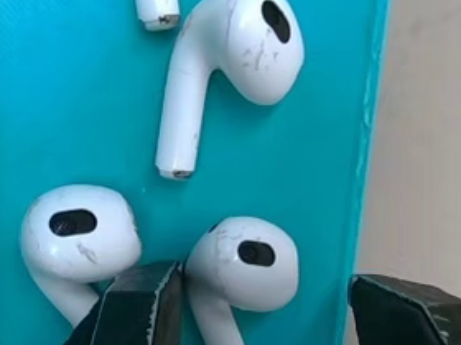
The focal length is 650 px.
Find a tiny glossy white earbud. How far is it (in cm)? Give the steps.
Location: (78, 239)
Edge pixels: (37, 281), (123, 195)
Size in pixels = sqrt((123 - 37)^2 + (281 - 195)^2) = 122 px
Actual size: about 1.7 cm
Distance from the camera = focal length * actual size / size in pixels = 650 * 1.7 / 122 = 9.1 cm
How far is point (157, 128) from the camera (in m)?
0.099
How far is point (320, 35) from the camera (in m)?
0.095
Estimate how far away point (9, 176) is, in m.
0.096
